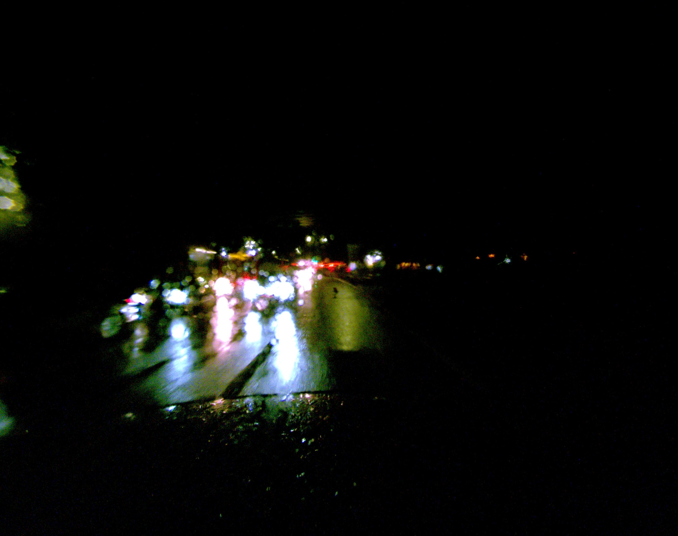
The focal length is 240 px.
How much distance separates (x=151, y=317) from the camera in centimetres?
863

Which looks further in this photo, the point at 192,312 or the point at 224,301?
the point at 224,301

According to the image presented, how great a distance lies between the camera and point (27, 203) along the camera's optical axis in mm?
9017

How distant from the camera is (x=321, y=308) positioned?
1047 cm

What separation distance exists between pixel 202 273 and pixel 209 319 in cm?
1361

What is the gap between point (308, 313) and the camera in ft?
29.7

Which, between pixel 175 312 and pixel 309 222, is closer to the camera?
pixel 175 312

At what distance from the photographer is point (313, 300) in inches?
507

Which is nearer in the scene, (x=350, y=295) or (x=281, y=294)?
(x=281, y=294)

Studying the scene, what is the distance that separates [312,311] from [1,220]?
11279 mm

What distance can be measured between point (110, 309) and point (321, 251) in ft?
202

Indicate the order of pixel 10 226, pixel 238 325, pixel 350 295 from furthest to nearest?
pixel 350 295 > pixel 10 226 > pixel 238 325

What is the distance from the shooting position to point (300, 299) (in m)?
13.4

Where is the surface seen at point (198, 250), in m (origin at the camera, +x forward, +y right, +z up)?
(18.72, -11.14, 1.62)

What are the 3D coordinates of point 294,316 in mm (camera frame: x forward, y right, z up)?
(8683, -1653, -1653)

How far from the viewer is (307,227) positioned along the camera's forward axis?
19.5m

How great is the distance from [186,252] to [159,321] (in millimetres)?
11130

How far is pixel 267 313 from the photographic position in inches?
398

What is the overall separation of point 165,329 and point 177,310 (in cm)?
182

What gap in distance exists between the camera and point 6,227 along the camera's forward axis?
8.43m

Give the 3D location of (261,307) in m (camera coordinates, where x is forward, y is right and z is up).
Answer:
(10.25, -3.41, -1.60)

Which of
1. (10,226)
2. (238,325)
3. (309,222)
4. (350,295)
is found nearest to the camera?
(238,325)

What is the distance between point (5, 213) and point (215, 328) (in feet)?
29.2
